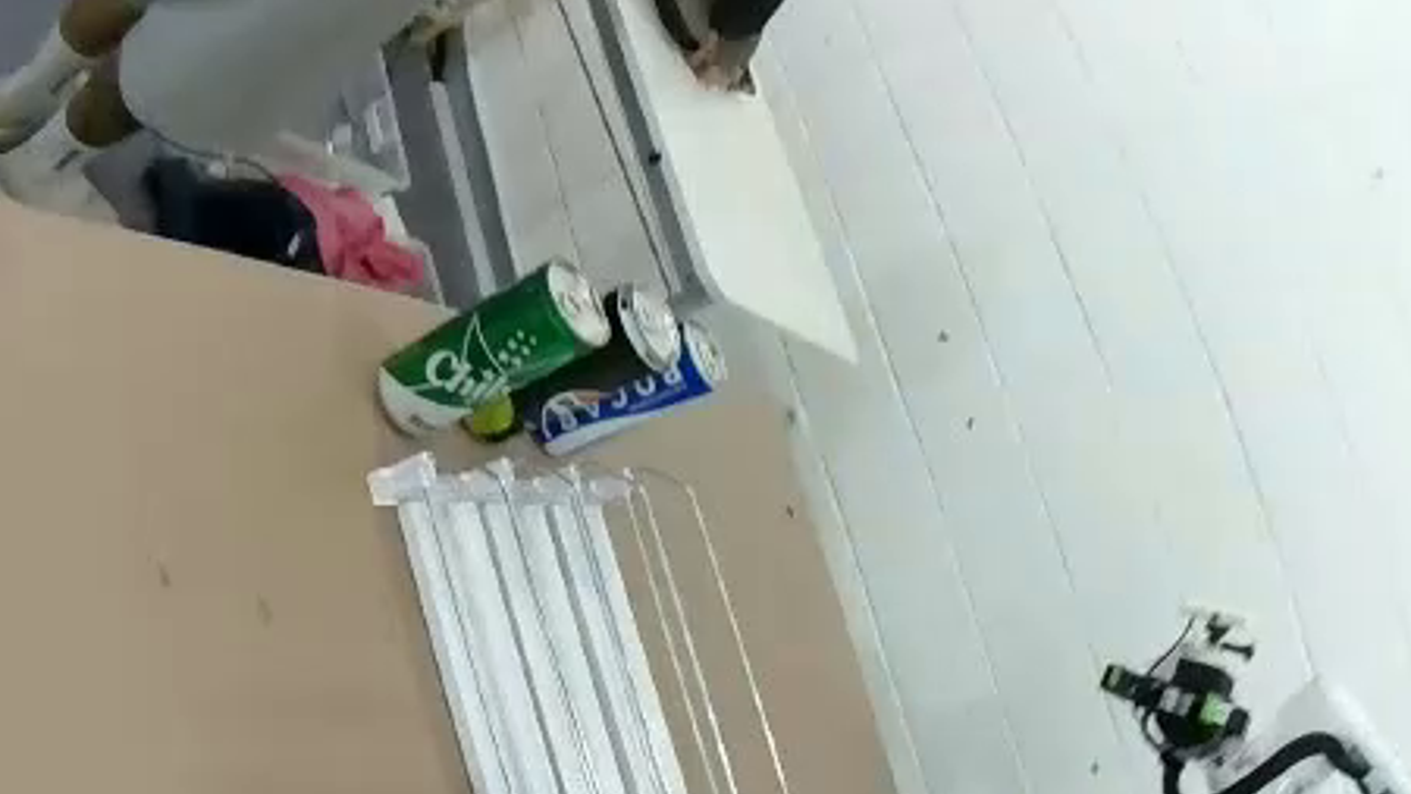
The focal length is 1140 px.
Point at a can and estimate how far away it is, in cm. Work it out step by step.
Pixel: (531, 327)
Edge pixels: (468, 311), (510, 388)
Apparent span = √((510 − 468)² + (388 − 311)²) = 88 px
Actual span ≈ 4.6 cm
Distance = focal length × actual span ÷ apparent span = 1140 × 4.6 ÷ 88 = 59.6 cm
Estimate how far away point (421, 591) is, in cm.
59.2
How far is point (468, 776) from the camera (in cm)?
57.9
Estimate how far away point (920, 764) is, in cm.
212.8
